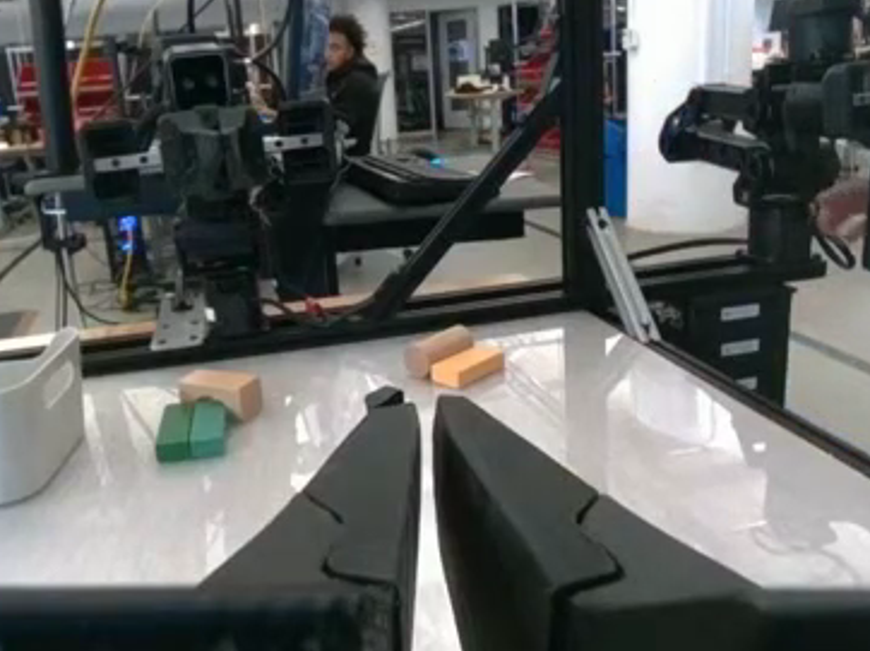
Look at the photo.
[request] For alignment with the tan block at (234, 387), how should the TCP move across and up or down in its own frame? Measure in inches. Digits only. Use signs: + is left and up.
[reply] +3.4, -6.6
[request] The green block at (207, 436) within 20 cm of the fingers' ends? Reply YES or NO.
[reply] NO
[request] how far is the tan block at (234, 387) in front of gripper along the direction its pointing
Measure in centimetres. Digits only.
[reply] 34.2
